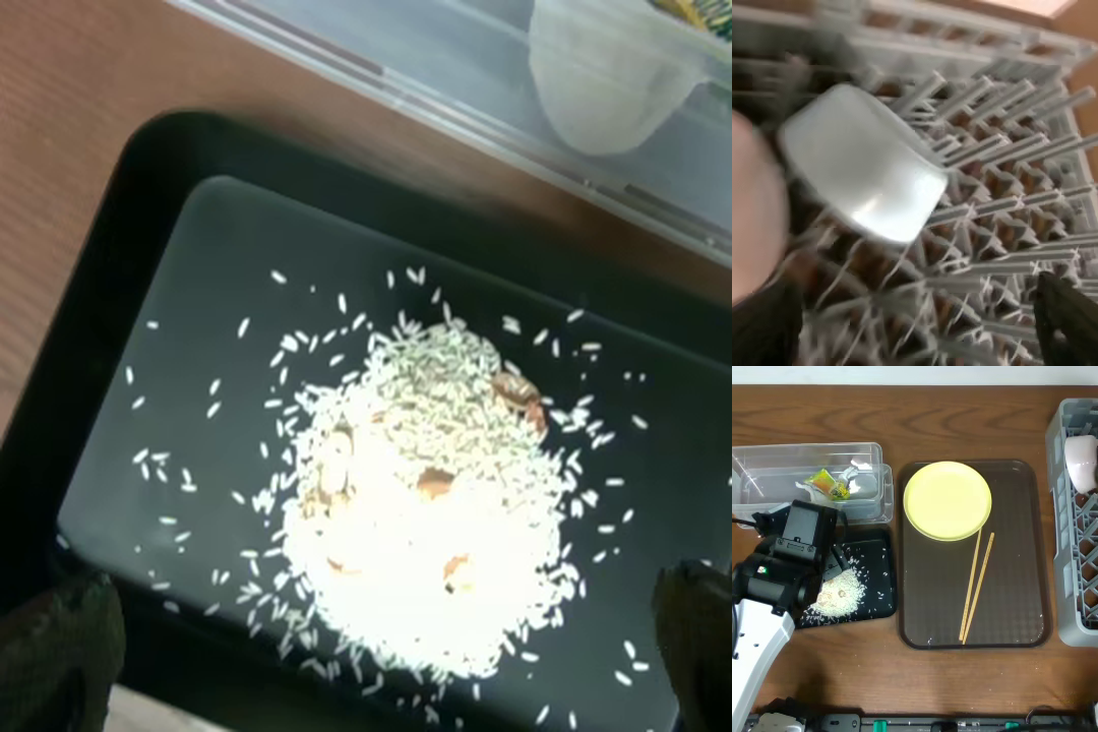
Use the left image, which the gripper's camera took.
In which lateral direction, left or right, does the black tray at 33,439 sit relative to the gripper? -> left
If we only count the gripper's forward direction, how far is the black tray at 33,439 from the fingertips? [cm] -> 12
